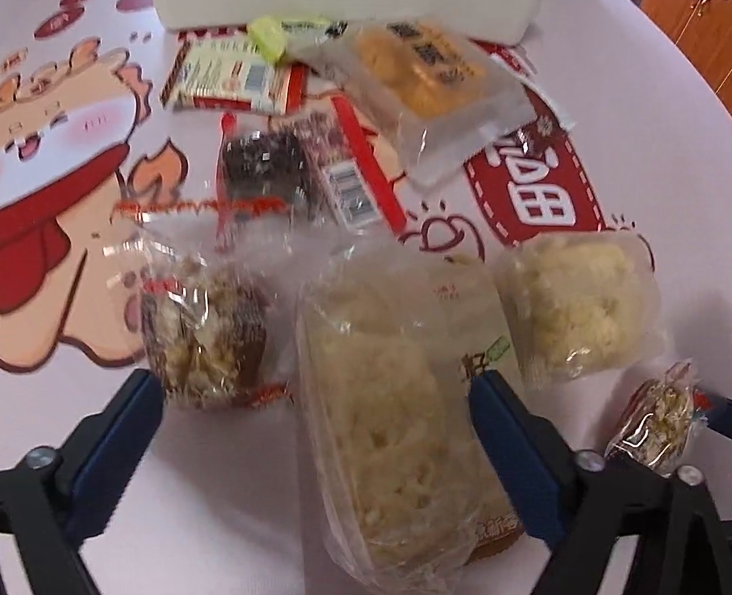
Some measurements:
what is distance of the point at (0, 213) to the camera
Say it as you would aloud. one hundred fifty-seven millimetres
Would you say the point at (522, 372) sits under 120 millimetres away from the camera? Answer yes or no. no
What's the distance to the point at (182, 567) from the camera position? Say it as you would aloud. one hundred nineteen millimetres
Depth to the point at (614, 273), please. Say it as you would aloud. one hundred sixty-nine millimetres
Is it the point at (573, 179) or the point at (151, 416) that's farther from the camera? the point at (573, 179)
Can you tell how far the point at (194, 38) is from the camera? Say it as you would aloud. two hundred thirty-five millimetres
